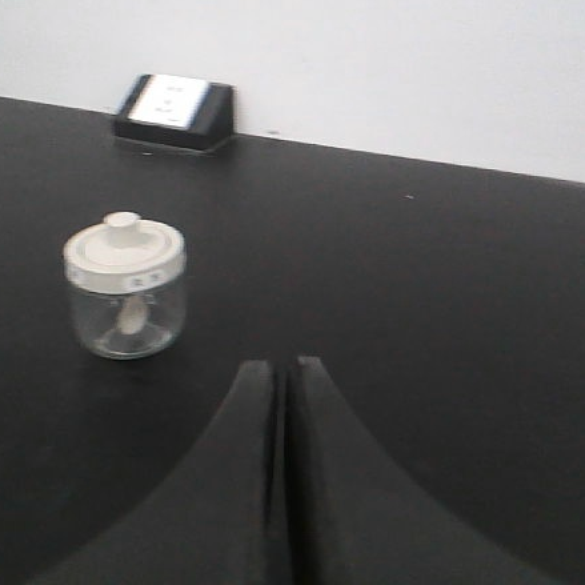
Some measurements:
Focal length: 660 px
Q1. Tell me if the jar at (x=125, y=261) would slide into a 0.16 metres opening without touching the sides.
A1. Yes

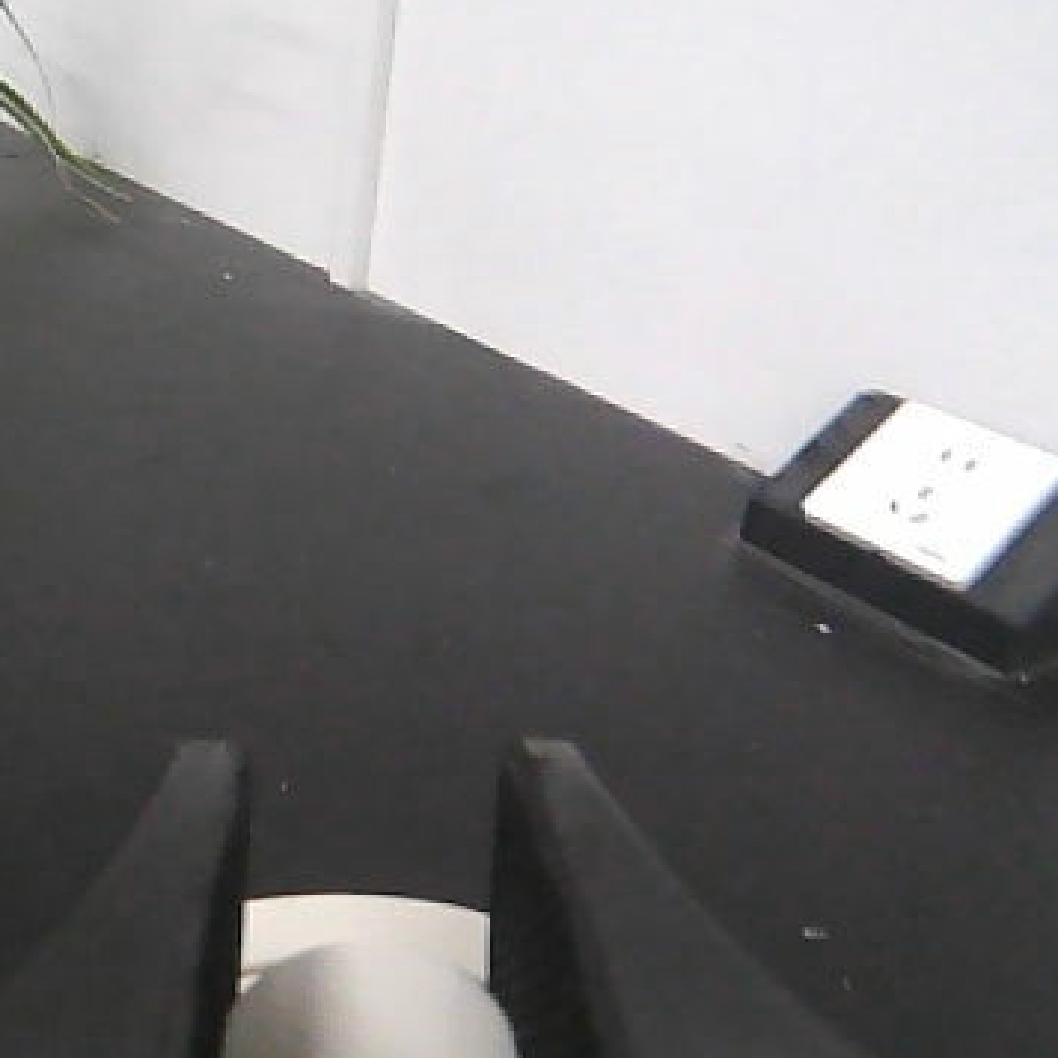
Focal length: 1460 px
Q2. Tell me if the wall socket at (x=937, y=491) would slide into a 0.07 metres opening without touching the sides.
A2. No

